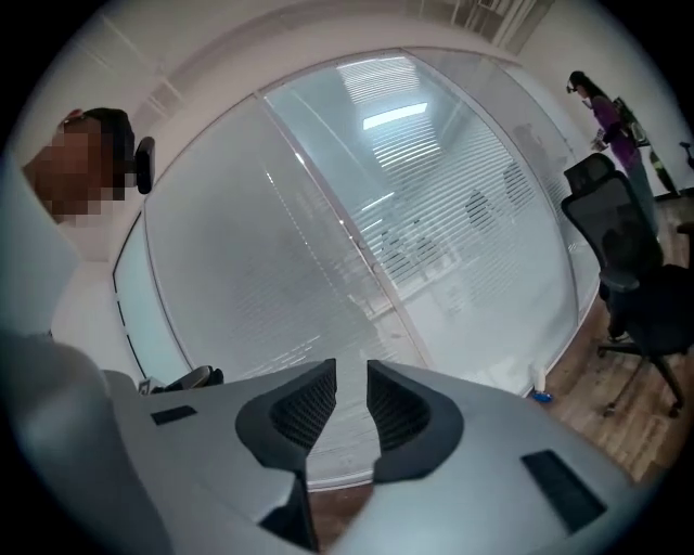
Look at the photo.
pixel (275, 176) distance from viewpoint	57.9 cm
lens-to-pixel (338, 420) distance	60.5 cm
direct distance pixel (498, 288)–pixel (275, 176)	102.7 cm
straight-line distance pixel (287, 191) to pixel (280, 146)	24.0 cm
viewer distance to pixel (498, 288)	53.8 cm
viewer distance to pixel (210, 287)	60.9 cm
